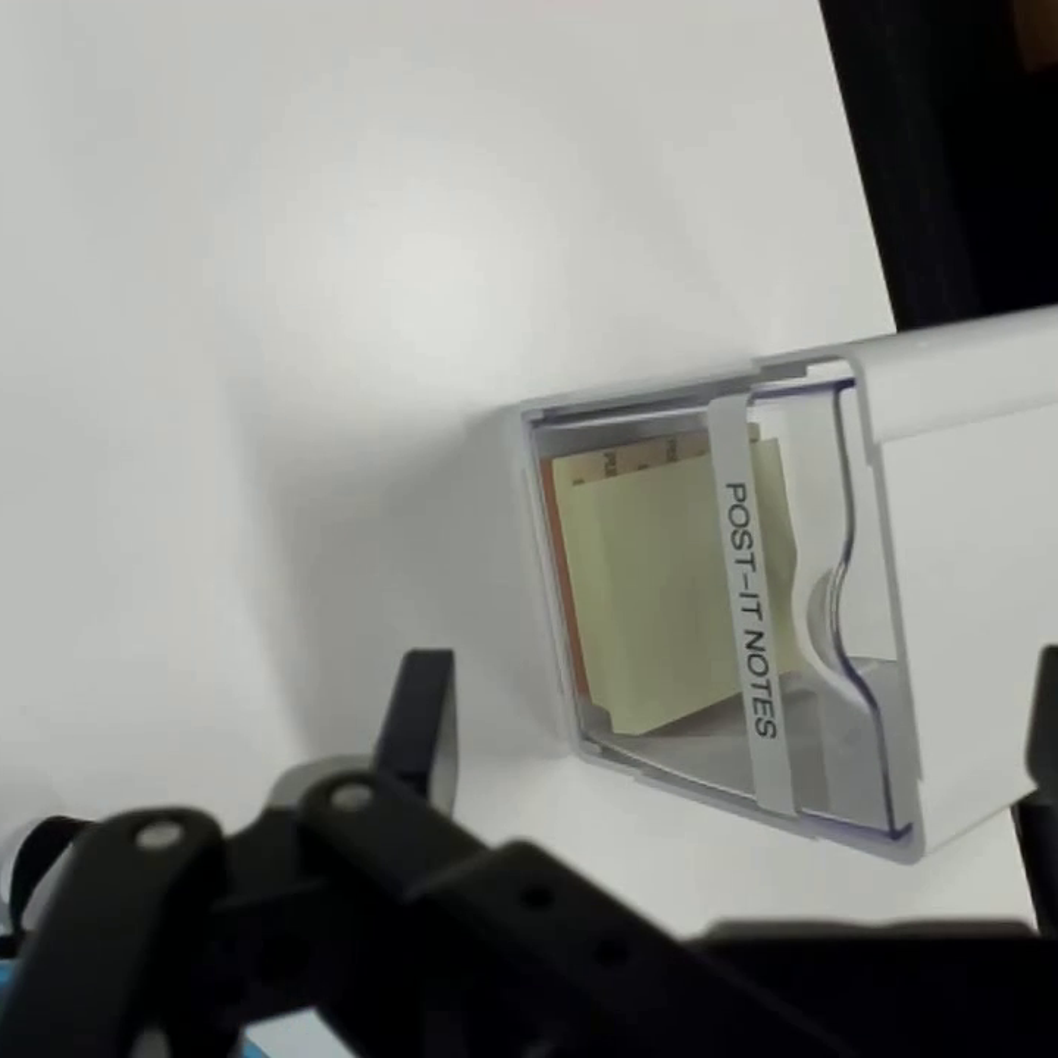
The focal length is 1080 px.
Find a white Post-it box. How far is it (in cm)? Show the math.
Location: (860, 516)
Opposite edges: (831, 347), (919, 854)
Apparent span = sqrt((919 - 831)**2 + (854 - 347)**2) = 515 px
Real span ~ 11.2 cm
Depth = focal length * real span / apparent span = 1080 * 11.2 / 515 = 23.5 cm
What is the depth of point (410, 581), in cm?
31.2
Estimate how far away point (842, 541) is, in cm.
23.1
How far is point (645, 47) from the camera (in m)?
0.356
